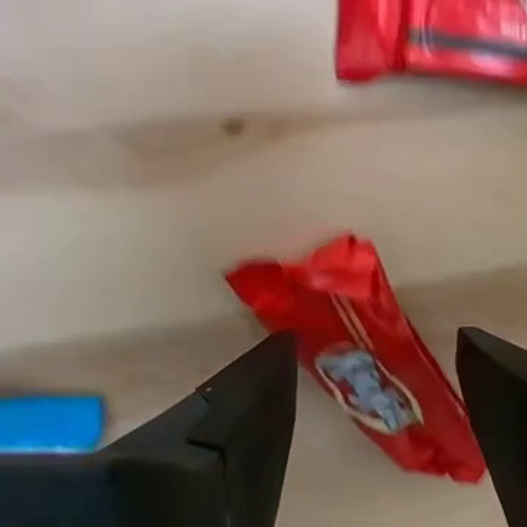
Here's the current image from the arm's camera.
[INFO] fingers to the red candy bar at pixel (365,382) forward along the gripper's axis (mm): 11
